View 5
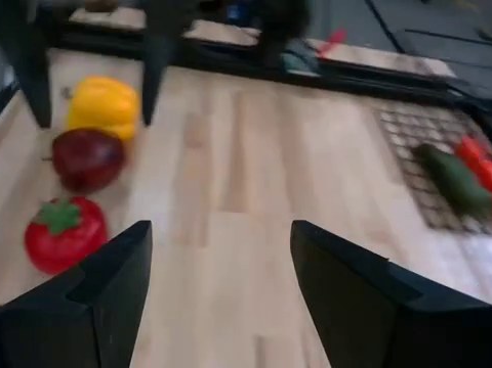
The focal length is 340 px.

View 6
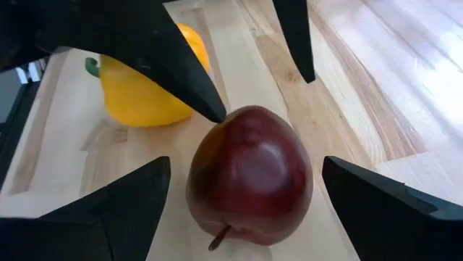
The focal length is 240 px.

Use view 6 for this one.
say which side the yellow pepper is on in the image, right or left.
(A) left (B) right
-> A
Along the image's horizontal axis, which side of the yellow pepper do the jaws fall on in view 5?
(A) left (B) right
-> B
